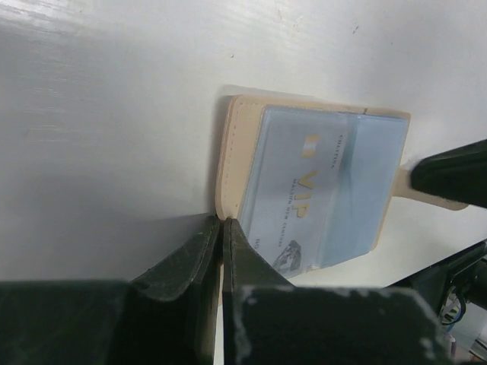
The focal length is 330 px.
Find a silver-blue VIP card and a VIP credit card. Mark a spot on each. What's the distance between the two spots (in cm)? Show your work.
Silver-blue VIP card: pixel (323, 150), depth ≈ 17.4 cm
VIP credit card: pixel (291, 186), depth ≈ 16.7 cm
Gap in the image plane ≈ 2.6 cm
Depth gap = 17.4 − 16.7 = 0.7 cm
Total distance = √(gap in the image plane² + depth gap²) = √(2.6² + 0.7²) = 2.7 cm
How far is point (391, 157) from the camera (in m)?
0.218
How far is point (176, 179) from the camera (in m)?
0.134
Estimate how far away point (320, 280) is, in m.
0.228
